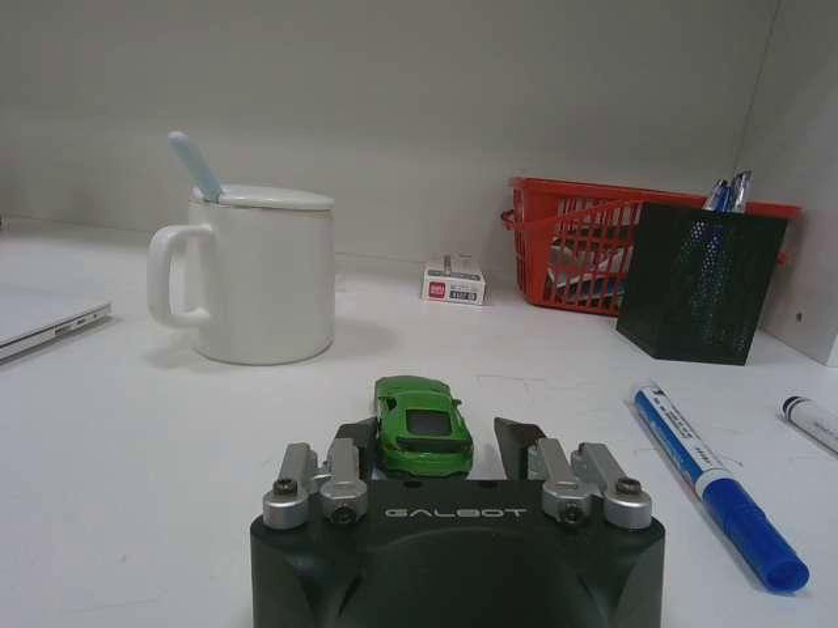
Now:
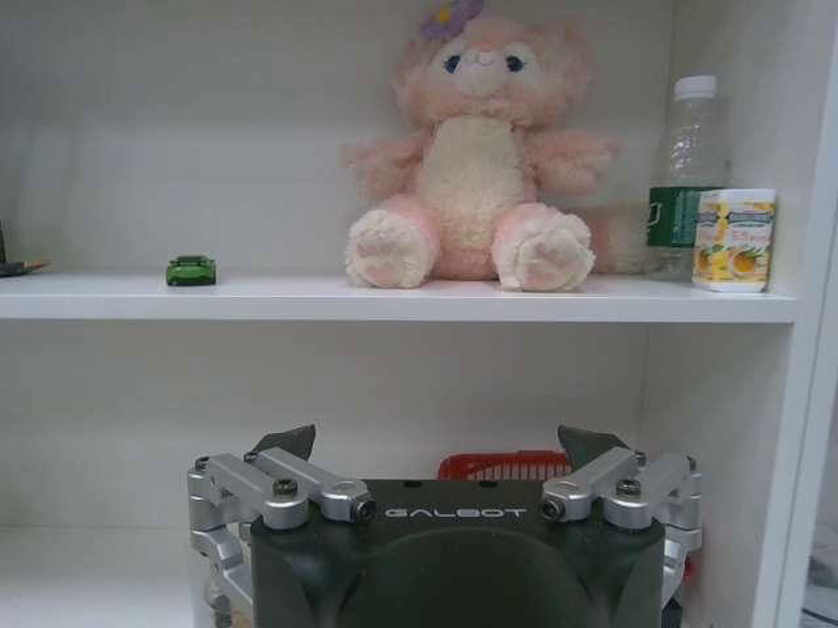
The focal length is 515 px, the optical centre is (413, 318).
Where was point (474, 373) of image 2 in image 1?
[559, 89]
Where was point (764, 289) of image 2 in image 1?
out of view
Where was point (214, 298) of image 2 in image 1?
out of view
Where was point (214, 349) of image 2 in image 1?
[289, 43]
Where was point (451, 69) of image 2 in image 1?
out of view
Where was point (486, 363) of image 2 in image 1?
[574, 78]
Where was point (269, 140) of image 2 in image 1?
out of view
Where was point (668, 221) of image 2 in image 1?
out of view
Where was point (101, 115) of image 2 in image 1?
out of view
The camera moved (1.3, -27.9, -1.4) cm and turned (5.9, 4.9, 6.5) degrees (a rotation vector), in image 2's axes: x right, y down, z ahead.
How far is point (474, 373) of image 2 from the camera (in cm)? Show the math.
Match in image 1: (559, 89)
Lens distortion: small
With the camera's turn undone = (559, 89) rotated by (-5.9, -4.9, -6.5) degrees = (485, 142)
Parallax in y = 142 - 373 = -231 px
Pixels from centre = 142 - 318 = -176 px
Depth = (focal length * move down - pixels from centre * move ahead) / parallax = (515 * (-27.9) - (-176) * (-1.4)) / (-231) = (-14368.5 - 246.4) / (-231) = -14614.9 / (-231) = 63.3 cm
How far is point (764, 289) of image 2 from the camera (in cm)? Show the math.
Match in image 1: out of view, so can't triangulate
Estimated depth ~ 40.0 cm
